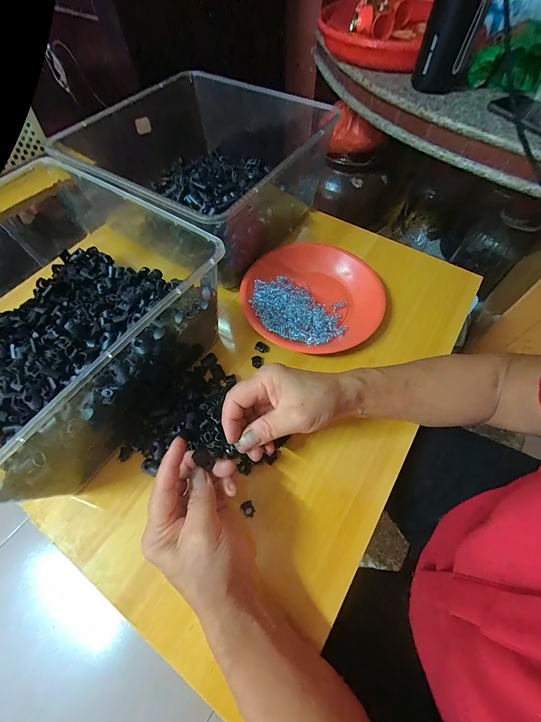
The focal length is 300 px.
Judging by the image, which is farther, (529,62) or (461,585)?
(529,62)

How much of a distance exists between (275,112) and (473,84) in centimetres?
41.2

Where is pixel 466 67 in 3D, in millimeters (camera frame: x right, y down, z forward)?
(363, -543, 549)

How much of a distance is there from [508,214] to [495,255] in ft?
0.48

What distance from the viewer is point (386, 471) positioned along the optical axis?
0.31 m

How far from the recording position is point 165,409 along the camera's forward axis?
0.33m

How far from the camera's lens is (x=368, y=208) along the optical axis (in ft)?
3.75

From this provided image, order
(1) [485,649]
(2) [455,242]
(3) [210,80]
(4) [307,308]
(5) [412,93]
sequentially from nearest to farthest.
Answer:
(1) [485,649] < (4) [307,308] < (3) [210,80] < (5) [412,93] < (2) [455,242]

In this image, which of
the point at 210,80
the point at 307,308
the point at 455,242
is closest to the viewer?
the point at 307,308

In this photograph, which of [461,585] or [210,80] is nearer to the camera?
[461,585]

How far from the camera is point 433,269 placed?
490 mm

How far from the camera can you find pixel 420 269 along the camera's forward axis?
50.2 centimetres

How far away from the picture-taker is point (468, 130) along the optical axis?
1.719 feet

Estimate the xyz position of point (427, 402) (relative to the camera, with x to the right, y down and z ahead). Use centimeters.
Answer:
(16.4, 4.4, 31.0)

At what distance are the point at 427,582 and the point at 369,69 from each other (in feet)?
3.00

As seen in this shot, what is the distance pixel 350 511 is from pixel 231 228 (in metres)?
0.37

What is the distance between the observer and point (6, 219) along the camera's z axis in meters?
0.78

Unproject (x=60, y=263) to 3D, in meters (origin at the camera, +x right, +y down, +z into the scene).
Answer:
(-0.301, -0.140, 0.426)

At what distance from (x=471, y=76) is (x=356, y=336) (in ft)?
1.95

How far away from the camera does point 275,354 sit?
39.4 cm

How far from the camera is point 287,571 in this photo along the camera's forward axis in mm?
281

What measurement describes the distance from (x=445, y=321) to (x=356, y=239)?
215mm

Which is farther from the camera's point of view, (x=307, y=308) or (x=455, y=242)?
(x=455, y=242)
